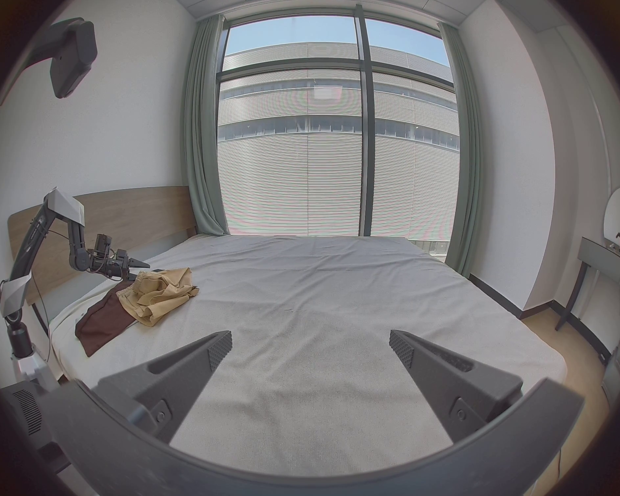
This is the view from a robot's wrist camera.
<question>Let me know the depth of point (229, 260). (in mm) Roughly is fine.</question>
<answer>924</answer>
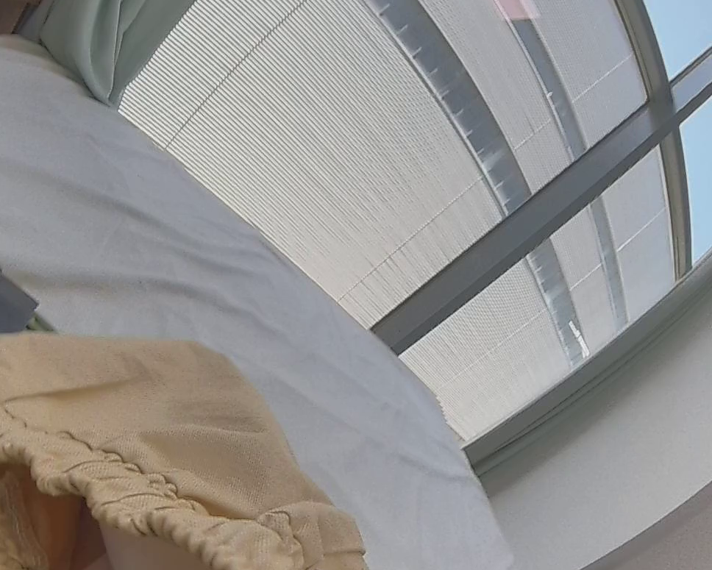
<question>Let me know the depth of point (528, 205). (in mm) Roughly is fine.</question>
<answer>1559</answer>
